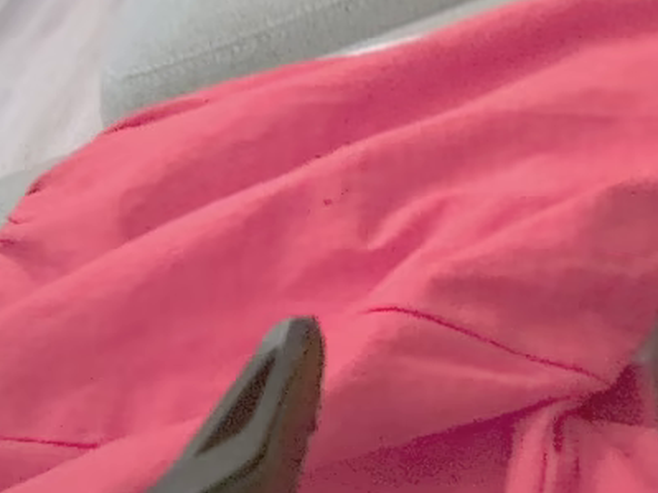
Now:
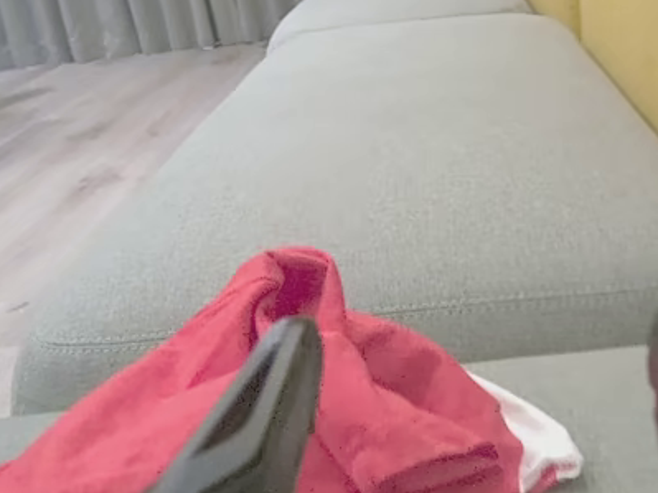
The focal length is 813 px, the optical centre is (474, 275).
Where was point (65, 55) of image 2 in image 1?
out of view
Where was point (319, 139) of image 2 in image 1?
out of view
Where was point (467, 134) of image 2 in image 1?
out of view
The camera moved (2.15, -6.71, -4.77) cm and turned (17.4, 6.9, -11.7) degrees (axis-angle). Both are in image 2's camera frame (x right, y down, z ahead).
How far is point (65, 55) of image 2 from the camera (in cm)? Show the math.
Match in image 1: out of view, so can't triangulate
Depth by eye ≈ 348.9 cm
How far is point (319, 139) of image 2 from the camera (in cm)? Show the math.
Match in image 1: out of view, so can't triangulate
Depth by eye ≈ 80.1 cm
